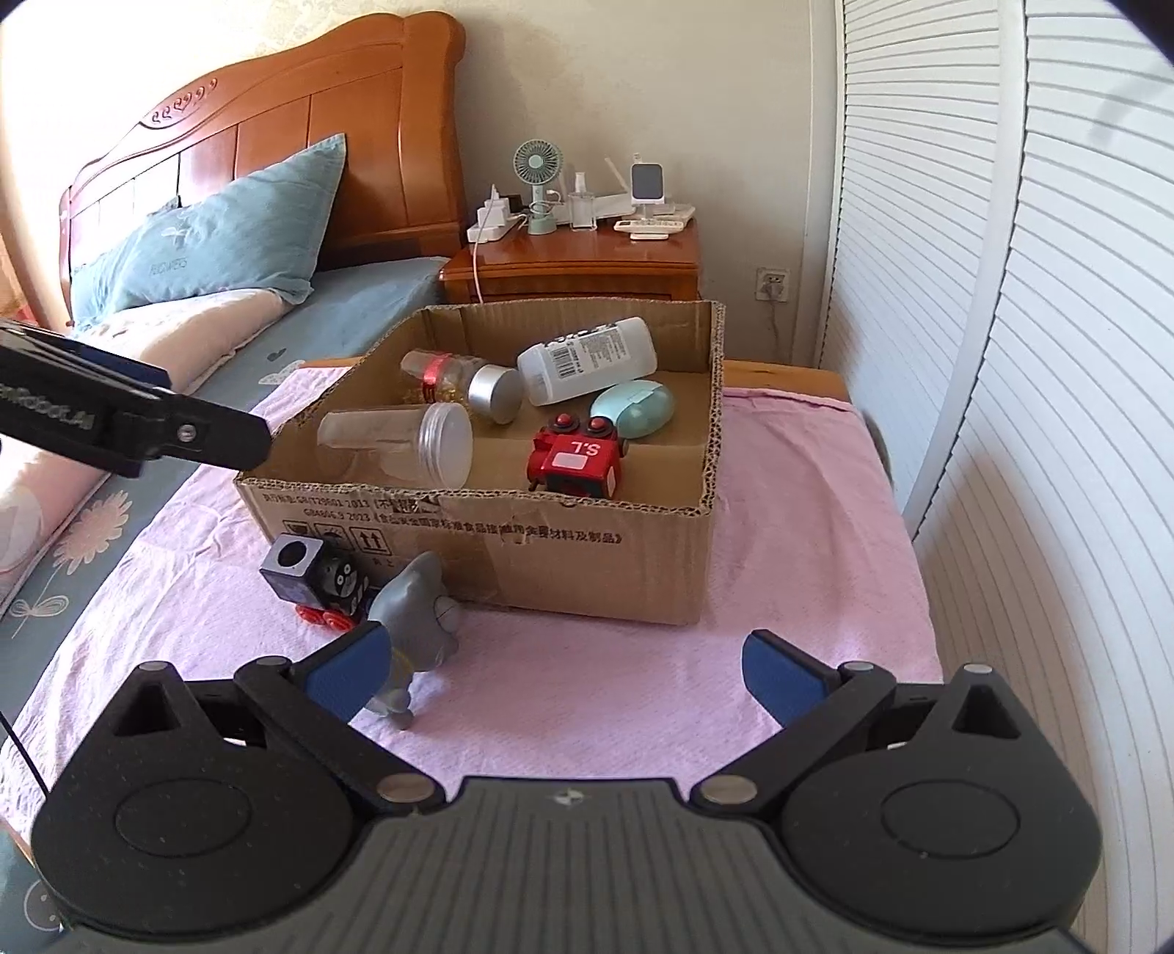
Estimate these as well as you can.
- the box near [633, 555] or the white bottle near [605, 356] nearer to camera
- The box
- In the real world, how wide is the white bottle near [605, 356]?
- 42 mm
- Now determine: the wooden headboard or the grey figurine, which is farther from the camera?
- The wooden headboard
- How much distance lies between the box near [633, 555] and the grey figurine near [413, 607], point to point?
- 96 mm
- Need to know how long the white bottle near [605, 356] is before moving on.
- 93 mm
